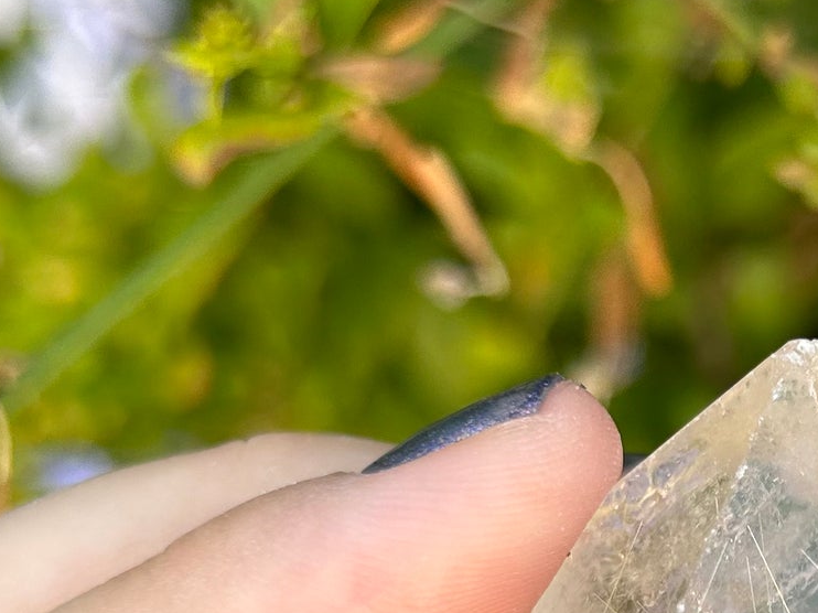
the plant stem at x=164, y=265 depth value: 206 mm
